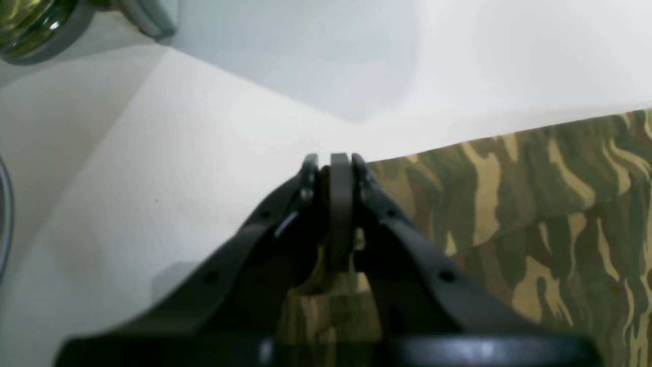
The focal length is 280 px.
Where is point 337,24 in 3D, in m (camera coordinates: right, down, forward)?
(0.005, -0.118, 0.202)

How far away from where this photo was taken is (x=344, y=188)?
9.9cm

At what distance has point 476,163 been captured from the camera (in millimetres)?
182

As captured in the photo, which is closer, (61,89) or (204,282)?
(204,282)

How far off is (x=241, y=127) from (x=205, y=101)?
0.111ft

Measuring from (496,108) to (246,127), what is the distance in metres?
0.174

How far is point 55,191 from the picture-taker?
0.632ft

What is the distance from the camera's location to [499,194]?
178 mm

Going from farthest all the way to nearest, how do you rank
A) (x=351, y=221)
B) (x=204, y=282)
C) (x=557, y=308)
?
(x=557, y=308), (x=351, y=221), (x=204, y=282)

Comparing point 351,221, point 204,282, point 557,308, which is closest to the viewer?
point 204,282

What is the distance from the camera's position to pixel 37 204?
192mm

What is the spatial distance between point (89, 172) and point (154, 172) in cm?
4.7

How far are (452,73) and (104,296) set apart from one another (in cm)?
28.2

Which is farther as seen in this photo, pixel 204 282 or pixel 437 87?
pixel 437 87

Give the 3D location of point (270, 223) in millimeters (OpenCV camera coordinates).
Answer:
(-18, 11, 83)

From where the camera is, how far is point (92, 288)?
18.3cm

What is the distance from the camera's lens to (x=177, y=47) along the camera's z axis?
0.669 ft

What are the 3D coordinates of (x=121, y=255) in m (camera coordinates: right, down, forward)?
(-0.142, 0.046, 0.186)

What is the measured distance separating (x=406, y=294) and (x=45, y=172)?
25.9cm

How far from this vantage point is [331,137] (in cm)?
19.1

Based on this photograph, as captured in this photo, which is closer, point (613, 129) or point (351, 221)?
point (351, 221)

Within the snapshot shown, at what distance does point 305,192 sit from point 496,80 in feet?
0.572

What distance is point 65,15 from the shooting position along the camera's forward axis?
0.686ft
